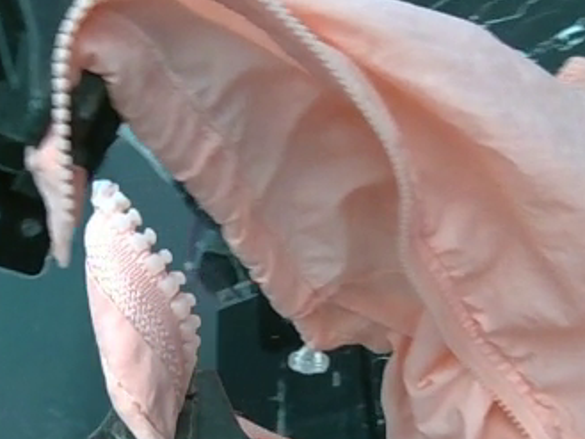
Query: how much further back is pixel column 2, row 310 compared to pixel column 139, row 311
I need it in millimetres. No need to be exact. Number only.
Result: 719
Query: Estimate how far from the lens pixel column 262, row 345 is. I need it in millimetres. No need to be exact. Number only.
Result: 597
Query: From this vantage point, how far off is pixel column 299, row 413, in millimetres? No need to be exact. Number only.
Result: 543
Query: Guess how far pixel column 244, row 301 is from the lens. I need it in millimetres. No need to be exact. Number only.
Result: 632
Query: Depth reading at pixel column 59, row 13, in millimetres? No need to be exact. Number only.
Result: 205
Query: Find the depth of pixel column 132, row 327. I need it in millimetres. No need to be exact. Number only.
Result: 108
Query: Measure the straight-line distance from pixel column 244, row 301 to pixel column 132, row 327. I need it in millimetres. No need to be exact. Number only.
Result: 527
